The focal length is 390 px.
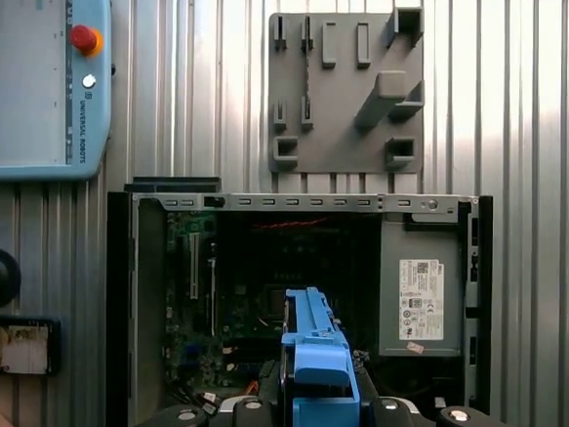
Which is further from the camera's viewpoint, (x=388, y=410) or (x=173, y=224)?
(x=173, y=224)

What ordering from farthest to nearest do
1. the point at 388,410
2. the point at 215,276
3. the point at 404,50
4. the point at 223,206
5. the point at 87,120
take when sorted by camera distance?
the point at 404,50 → the point at 87,120 → the point at 215,276 → the point at 223,206 → the point at 388,410

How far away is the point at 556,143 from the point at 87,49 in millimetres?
631

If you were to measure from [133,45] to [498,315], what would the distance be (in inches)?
24.59

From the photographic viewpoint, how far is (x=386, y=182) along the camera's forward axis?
526 mm

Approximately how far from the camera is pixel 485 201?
35.4 centimetres

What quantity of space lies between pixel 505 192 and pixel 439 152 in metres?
0.106

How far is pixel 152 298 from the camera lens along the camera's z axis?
0.447 meters

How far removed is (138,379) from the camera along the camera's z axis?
1.189 ft

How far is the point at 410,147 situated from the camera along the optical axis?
48.8 centimetres

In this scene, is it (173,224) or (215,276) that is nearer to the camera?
(215,276)

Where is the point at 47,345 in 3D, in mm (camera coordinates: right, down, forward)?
(-318, 177, 512)

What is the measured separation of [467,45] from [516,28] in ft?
0.236

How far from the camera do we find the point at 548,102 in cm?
52.8

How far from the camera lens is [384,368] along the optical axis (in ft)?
1.672

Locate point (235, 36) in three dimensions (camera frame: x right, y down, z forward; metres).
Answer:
(-0.067, -0.243, 0.537)

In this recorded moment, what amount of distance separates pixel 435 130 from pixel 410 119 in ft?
0.129

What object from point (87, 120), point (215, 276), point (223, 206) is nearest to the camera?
point (223, 206)

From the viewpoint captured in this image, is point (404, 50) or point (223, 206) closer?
point (223, 206)

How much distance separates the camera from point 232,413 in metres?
0.105

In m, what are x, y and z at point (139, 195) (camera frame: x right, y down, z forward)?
(-0.136, -0.016, 0.364)

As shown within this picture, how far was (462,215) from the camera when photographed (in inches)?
14.12

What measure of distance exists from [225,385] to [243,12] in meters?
0.504
